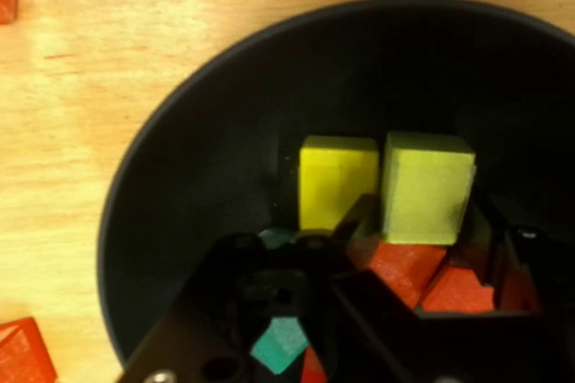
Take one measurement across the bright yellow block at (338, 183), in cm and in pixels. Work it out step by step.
Actual size ≈ 3.0 cm
Opposite edges: (297, 183), (378, 183)
Size in the image = 378 − 297 = 81 px
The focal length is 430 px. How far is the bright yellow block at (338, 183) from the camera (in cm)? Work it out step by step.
Distance = focal length × actual size ÷ size in the image = 430 × 3.0 ÷ 81 = 15.9 cm
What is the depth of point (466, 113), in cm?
15.8
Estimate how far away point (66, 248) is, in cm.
18.9
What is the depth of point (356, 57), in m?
0.14
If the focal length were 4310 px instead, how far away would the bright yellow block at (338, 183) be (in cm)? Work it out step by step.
Distance = focal length × actual size ÷ size in the image = 4310 × 3.0 ÷ 81 = 159.6 cm
